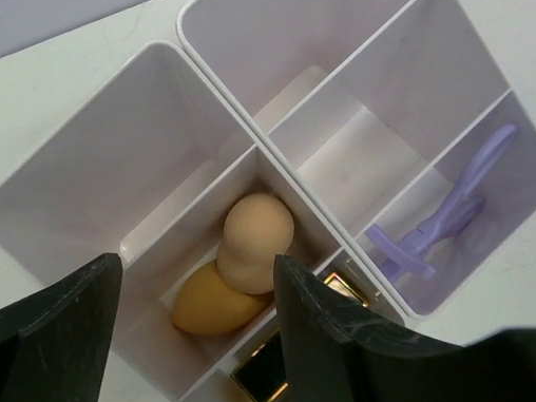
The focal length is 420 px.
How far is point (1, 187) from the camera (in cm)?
14.3
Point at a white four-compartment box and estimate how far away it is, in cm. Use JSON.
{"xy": [327, 78], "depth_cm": 15.3}
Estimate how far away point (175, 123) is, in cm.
18.8
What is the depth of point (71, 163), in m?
0.158
